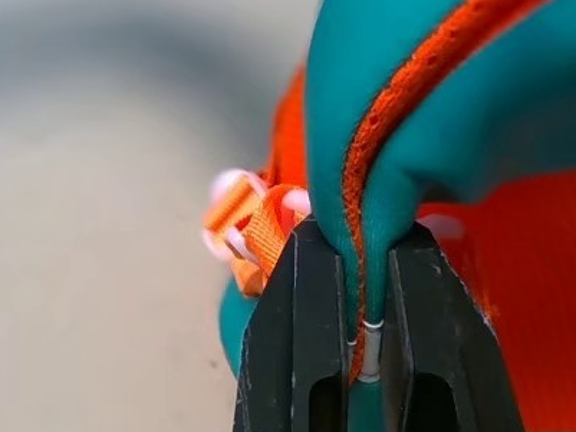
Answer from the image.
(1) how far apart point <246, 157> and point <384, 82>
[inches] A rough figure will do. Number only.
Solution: 10
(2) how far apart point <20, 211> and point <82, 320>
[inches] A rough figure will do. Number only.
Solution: 3
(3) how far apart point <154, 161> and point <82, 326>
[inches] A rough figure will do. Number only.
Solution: 4
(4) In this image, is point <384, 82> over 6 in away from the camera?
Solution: No.
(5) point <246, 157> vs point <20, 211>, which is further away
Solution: point <246, 157>
